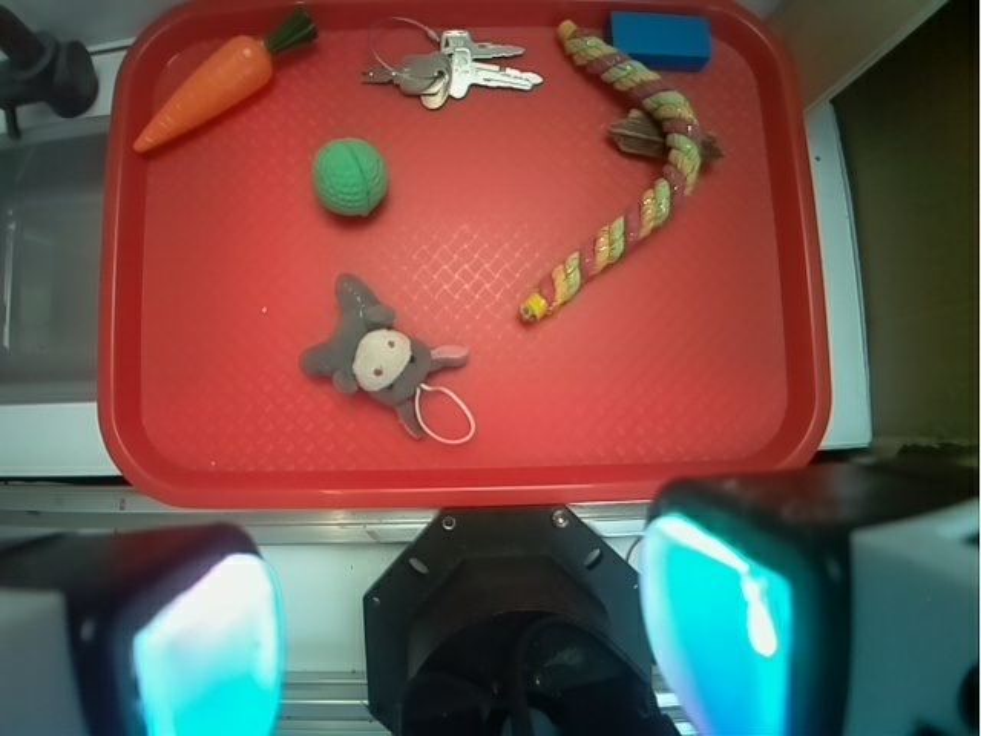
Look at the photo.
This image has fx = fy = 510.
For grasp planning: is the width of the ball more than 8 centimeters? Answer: No.
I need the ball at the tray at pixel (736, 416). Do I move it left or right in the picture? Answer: Right.
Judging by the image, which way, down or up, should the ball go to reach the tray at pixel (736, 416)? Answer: Down.
